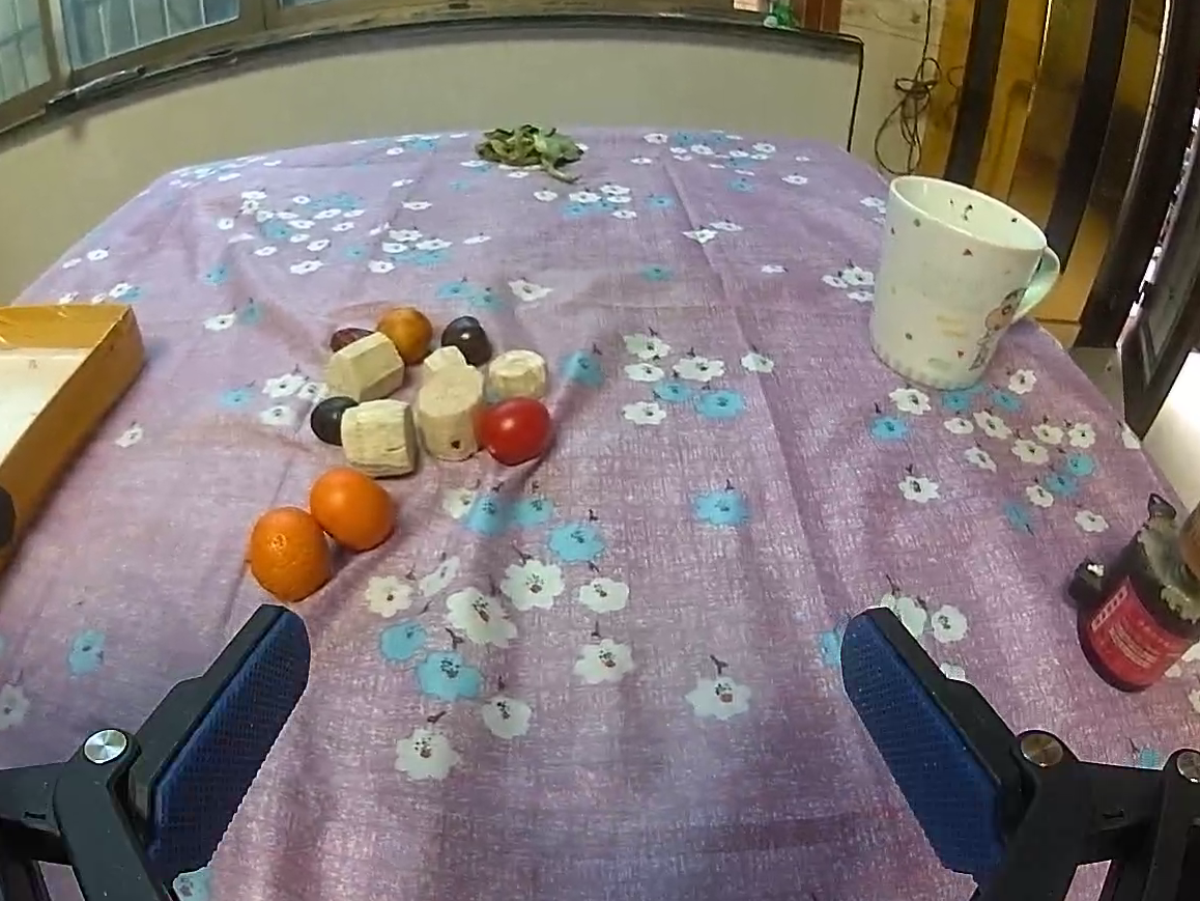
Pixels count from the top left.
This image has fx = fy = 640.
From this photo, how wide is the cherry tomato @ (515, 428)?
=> Something like 3.2 cm.
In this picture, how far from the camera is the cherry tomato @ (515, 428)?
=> Depth: 27.7 cm.
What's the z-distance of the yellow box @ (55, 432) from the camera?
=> The depth is 26.7 cm.
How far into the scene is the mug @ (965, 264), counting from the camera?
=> I'd estimate 27.6 cm.
